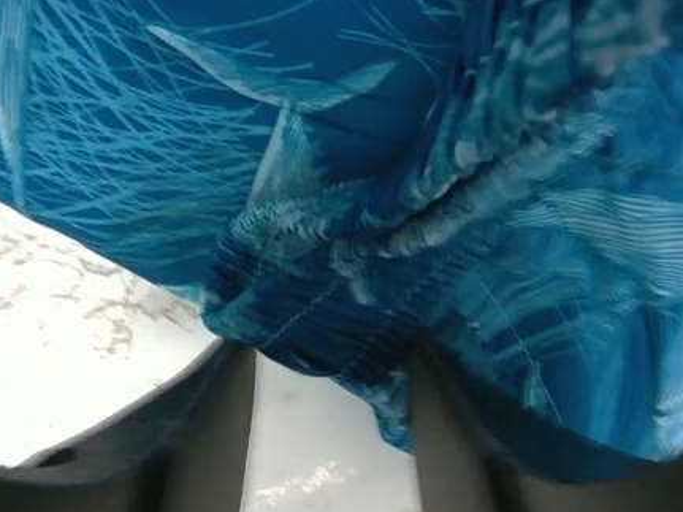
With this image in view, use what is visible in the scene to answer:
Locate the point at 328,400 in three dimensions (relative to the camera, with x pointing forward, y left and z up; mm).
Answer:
(173, 4, -40)

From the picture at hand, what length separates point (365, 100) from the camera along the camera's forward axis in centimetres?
11.0

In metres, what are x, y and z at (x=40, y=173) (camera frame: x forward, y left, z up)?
(0.114, 0.056, 0.015)

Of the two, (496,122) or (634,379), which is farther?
(634,379)

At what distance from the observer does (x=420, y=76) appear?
10.9cm

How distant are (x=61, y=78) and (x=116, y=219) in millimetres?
28

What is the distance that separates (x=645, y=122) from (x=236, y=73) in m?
0.074

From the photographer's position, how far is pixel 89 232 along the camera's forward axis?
0.122m

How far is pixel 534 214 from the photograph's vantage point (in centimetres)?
12.6

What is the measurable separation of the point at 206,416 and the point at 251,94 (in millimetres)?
56

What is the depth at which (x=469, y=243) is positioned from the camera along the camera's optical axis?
0.408ft

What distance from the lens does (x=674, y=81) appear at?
10.6 centimetres

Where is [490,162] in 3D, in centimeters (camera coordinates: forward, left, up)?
(10.6, -2.6, 1.6)

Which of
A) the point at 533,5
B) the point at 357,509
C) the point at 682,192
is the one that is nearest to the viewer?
the point at 533,5

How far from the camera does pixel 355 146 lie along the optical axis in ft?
0.368

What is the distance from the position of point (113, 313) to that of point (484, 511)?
0.109 m

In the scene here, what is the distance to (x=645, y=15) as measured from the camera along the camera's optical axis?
3.58 inches

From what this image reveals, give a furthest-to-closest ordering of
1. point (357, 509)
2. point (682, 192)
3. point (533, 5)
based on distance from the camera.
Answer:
point (357, 509) → point (682, 192) → point (533, 5)

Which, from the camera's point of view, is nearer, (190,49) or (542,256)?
(190,49)

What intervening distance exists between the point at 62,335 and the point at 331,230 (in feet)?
0.273

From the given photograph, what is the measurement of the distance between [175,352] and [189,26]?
8.7cm

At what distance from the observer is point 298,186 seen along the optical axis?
0.379 ft
